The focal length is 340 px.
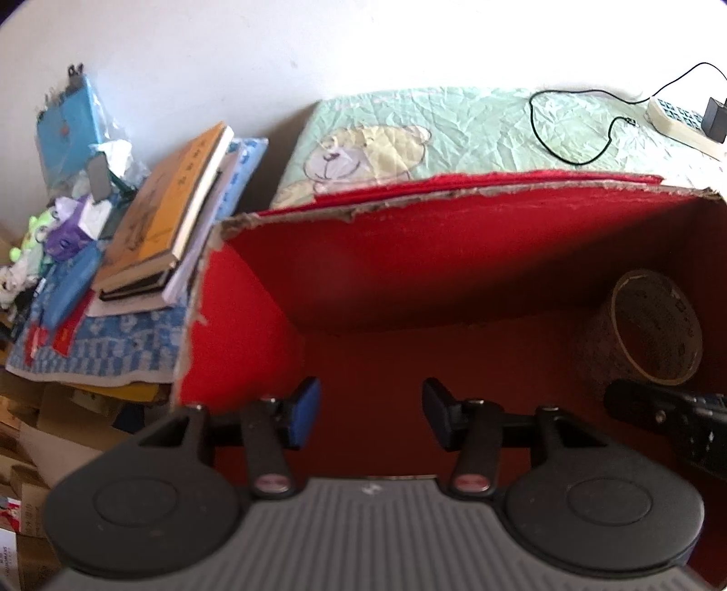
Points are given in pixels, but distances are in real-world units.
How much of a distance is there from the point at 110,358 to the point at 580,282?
0.470 metres

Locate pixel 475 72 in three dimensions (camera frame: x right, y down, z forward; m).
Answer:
(0.161, -0.366, 0.432)

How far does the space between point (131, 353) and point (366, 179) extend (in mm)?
327

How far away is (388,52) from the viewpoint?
0.417 m

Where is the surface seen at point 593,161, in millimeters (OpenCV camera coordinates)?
(267, -170, 322)

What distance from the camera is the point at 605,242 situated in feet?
0.535

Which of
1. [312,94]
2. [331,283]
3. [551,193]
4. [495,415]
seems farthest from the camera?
[312,94]

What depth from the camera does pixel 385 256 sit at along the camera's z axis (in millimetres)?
176

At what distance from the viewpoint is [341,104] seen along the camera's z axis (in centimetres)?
46.9

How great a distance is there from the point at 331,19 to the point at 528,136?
1.097 feet

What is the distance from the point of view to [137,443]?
0.064m

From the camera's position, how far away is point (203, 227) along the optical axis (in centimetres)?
36.1

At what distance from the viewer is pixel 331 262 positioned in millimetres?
178

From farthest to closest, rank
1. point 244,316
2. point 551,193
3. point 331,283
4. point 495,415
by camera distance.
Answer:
point 331,283, point 244,316, point 551,193, point 495,415

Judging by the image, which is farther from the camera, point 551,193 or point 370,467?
point 370,467

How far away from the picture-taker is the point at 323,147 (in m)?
0.403

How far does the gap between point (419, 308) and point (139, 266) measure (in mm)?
311

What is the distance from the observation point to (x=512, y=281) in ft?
0.646

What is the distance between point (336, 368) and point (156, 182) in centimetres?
40.4

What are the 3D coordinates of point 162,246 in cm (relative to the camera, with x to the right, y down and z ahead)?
(-22.4, -5.9, 30.4)

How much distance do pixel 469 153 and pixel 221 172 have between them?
34.4 cm

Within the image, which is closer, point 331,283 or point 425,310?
point 331,283
